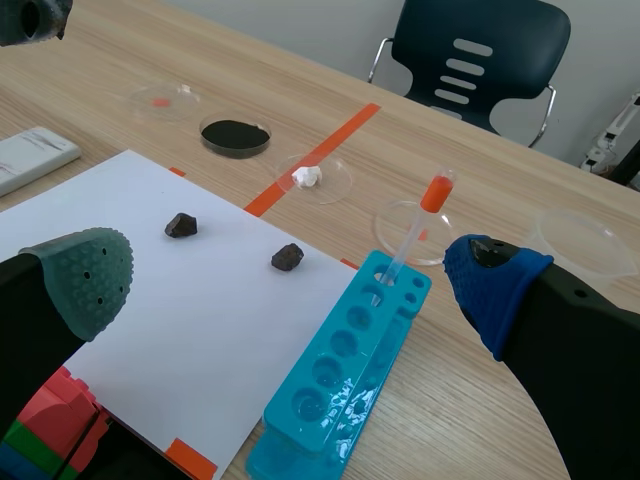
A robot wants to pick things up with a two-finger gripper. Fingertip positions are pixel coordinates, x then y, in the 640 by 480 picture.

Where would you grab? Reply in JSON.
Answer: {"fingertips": [[278, 247], [298, 277]]}

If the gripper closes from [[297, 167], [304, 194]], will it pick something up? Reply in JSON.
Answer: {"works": true}

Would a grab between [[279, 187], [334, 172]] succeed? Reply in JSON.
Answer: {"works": true}

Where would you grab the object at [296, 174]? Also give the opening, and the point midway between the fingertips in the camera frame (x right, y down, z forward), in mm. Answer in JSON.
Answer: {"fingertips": [[288, 162], [328, 197]], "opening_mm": 73, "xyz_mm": [-22, -67, 451]}

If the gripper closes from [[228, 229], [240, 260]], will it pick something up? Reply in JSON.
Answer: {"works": false, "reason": "misses"}

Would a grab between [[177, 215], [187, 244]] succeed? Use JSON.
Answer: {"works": true}

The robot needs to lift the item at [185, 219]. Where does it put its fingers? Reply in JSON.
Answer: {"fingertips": [[174, 254], [186, 209]]}

